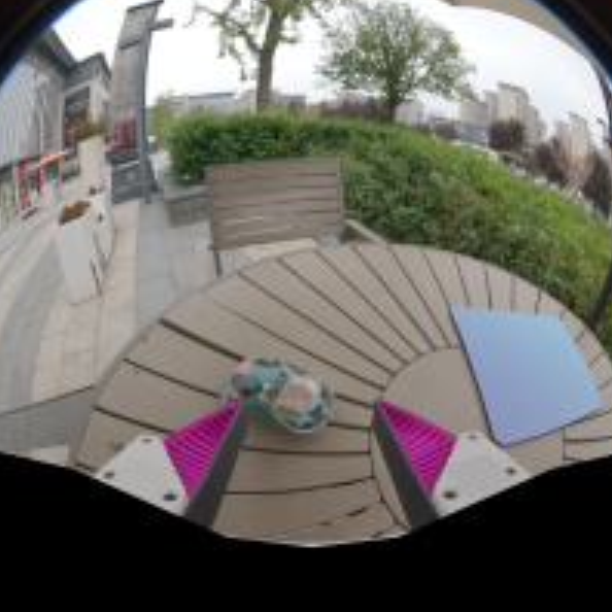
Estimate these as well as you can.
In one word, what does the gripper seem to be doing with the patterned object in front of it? Grasping
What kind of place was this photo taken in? It was taken in an outdoor seating area with paving and buildings nearby.
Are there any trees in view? Yes, there are.
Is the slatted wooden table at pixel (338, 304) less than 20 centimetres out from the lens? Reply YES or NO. NO
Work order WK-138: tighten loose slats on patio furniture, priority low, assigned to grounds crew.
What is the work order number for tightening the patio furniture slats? WK-138
